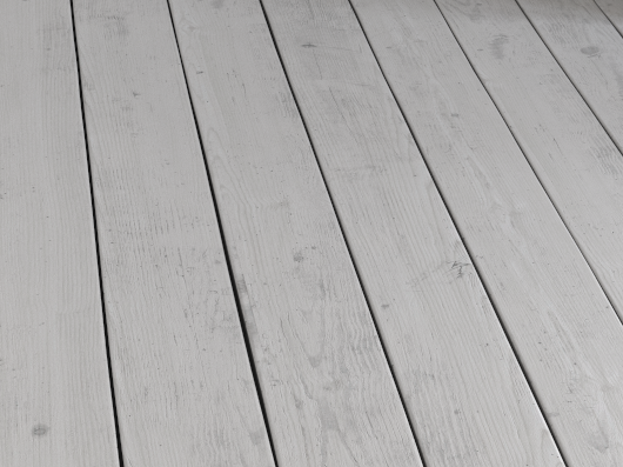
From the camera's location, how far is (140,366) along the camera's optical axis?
1327 millimetres

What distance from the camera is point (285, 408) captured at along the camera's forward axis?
1.29 meters

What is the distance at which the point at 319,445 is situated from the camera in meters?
1.25

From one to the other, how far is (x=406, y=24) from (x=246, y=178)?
57cm

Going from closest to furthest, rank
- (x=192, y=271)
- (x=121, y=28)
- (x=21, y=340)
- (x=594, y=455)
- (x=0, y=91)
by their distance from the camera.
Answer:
(x=594, y=455), (x=21, y=340), (x=192, y=271), (x=0, y=91), (x=121, y=28)

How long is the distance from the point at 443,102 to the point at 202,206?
1.64 ft

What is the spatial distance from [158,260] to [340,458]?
411mm

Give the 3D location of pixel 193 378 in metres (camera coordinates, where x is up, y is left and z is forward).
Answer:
(-0.18, 0.15, 1.32)

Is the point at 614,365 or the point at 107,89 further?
the point at 107,89

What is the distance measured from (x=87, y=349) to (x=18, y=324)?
100mm

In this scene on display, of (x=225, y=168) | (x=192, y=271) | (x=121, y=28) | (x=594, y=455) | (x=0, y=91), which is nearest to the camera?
(x=594, y=455)

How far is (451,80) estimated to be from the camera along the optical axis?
187 cm

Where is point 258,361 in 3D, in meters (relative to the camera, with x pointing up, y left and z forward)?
(-0.16, 0.07, 1.34)

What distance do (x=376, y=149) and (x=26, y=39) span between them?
653mm

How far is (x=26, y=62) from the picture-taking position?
181 cm

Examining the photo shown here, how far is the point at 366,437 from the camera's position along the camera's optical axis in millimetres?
1262

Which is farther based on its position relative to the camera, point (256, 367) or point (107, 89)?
point (107, 89)

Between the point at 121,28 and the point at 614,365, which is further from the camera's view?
the point at 121,28

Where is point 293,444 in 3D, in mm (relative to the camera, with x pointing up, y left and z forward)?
(-252, 21, 1249)

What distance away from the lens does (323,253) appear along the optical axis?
59.2 inches

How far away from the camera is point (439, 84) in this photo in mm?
1857

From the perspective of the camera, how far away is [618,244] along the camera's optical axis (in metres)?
1.56

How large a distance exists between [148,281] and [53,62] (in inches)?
22.0
